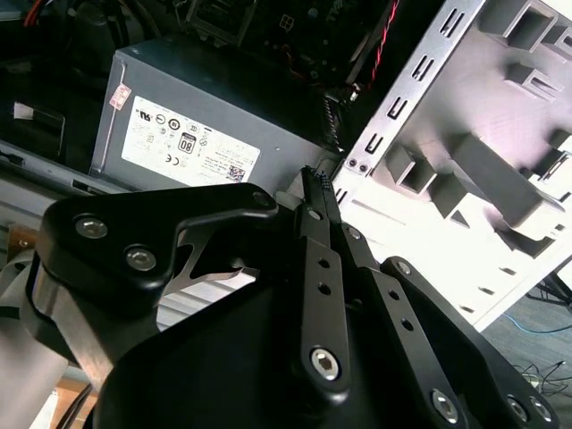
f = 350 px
**How far is pixel (109, 36) from where the picture was taken (cm)?**
The depth is 32.2 centimeters.

**camera to pixel (416, 45) distance pls
(in cm)**
Roughly 17.0 centimeters from the viewpoint.

**checking depth order, pixel (552, 176) or pixel (107, 232) nearer the camera?**
The closer one is pixel (107, 232).

**Need the closer of pixel (463, 220) and pixel (67, 15) to the camera.**
Pixel (67, 15), it seems.

**What is the distance between pixel (67, 15) and pixel (463, 220), measured point to point (cm)?**
Best guess: 42.7 centimeters.

